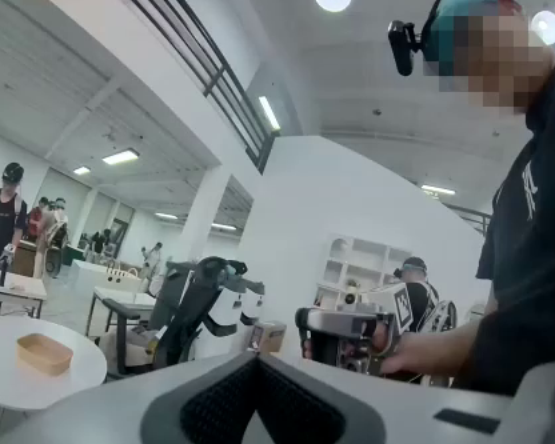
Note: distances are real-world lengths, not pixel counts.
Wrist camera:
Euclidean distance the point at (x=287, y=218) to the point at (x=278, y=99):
2.97m.
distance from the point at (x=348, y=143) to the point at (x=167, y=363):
5.95m.
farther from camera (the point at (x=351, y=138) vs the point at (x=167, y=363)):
The point at (x=351, y=138).
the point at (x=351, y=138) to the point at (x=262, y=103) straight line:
2.60m.
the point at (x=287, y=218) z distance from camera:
2.95m.
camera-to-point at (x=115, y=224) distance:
4.47m.
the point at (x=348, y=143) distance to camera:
5.36m.
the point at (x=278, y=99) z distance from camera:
4.26m.
